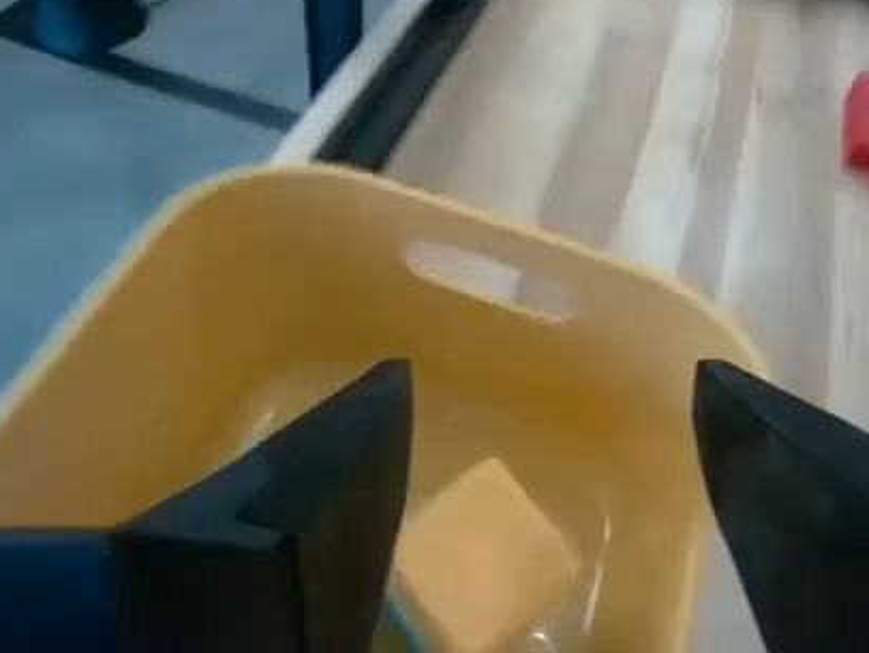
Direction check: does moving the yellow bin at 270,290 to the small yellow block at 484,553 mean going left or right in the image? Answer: right
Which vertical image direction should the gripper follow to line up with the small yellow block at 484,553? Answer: down
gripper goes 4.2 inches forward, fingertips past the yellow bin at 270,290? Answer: yes
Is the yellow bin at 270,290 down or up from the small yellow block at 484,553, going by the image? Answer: up
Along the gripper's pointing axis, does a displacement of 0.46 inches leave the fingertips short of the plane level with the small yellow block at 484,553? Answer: yes
